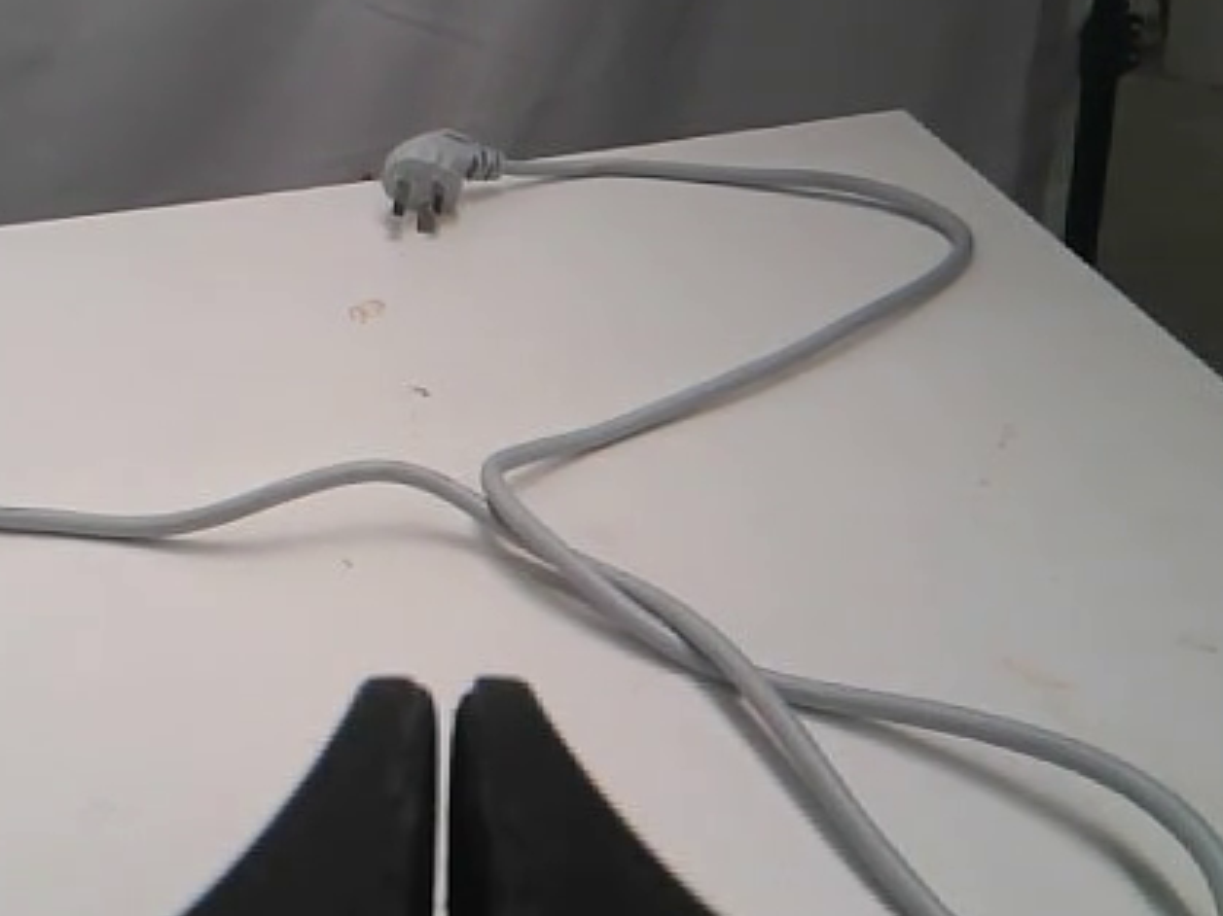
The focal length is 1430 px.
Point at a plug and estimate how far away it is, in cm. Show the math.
Location: (430, 170)
Endpoints: (391, 209), (471, 140)
Size in the image = sqrt((471 - 391)^2 + (209 - 140)^2) = 106 px
Physical size: about 4.8 cm
Distance = focal length * physical size / size in the image = 1430 * 4.8 / 106 = 64.8 cm
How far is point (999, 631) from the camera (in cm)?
38.9
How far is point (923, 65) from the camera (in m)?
0.990
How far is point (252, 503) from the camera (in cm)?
44.5
